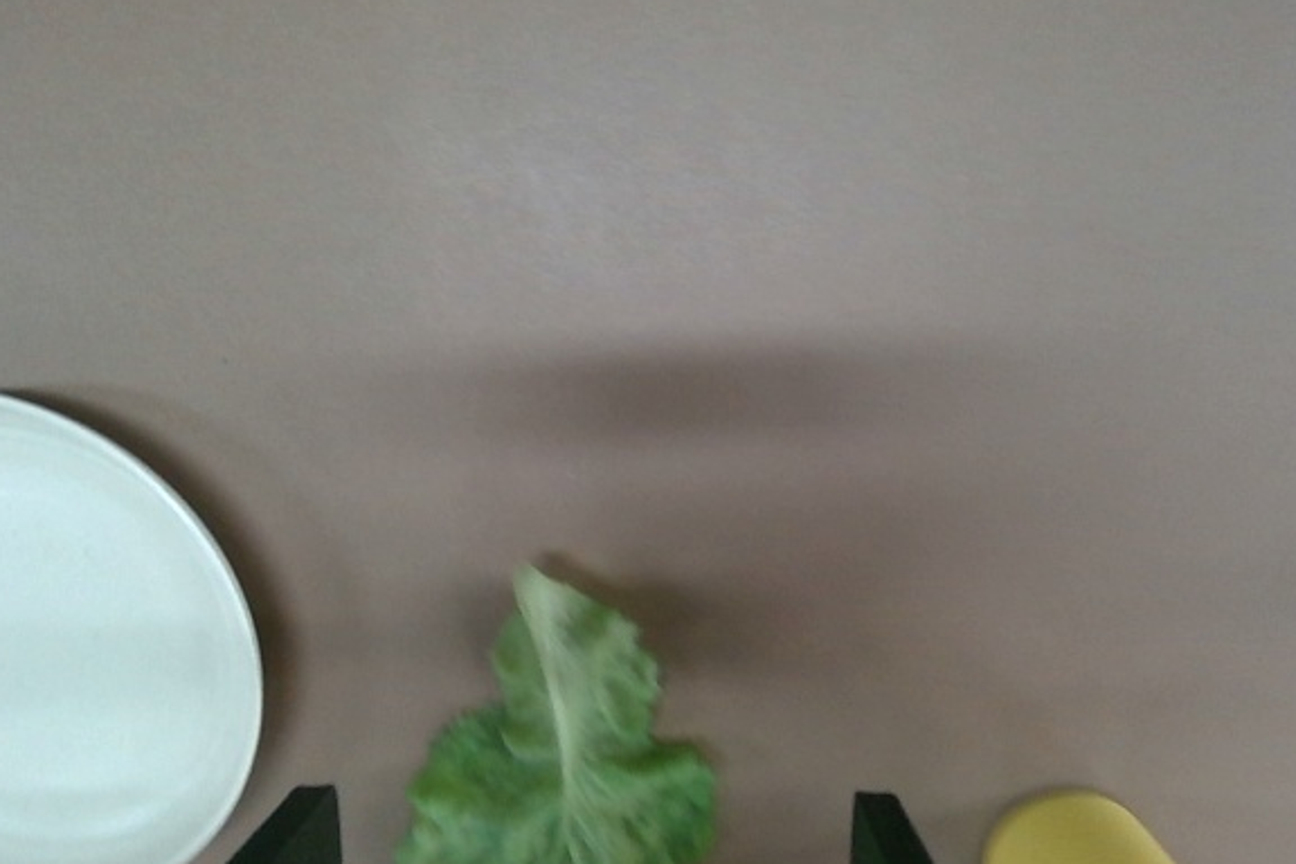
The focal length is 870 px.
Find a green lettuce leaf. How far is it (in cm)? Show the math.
Location: (559, 829)
Edges: (447, 725), (702, 855)
Apparent span = √((702 - 447)² + (855 - 725)²) = 286 px
Physical span ≈ 11.2 cm
Depth = focal length × physical span / apparent span = 870 × 11.2 / 286 = 34.1 cm
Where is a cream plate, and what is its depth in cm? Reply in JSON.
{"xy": [100, 667], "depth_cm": 32.7}
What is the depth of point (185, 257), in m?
0.297
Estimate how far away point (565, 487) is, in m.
0.314
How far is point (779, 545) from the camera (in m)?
0.317
